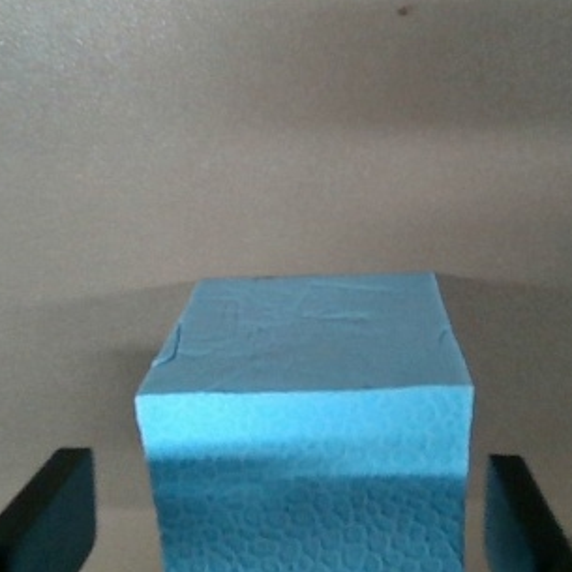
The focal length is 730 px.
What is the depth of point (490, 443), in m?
0.190
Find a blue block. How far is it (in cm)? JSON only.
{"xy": [302, 406], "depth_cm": 12.2}
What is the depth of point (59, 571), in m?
0.134
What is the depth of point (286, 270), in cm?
17.9
